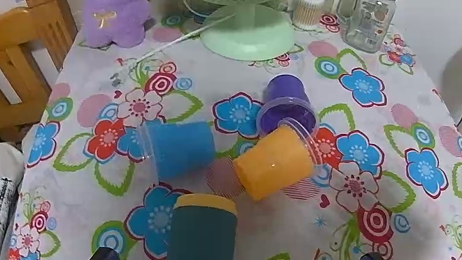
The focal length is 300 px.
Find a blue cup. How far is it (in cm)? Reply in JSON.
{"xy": [180, 146], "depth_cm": 32.4}
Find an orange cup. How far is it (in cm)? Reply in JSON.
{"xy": [273, 163], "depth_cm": 31.6}
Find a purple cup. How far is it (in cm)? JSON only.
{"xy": [287, 105], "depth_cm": 34.3}
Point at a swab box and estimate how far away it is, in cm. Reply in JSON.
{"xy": [309, 8], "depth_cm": 49.5}
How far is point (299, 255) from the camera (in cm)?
31.9
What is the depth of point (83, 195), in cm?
34.8
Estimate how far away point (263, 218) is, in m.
0.342
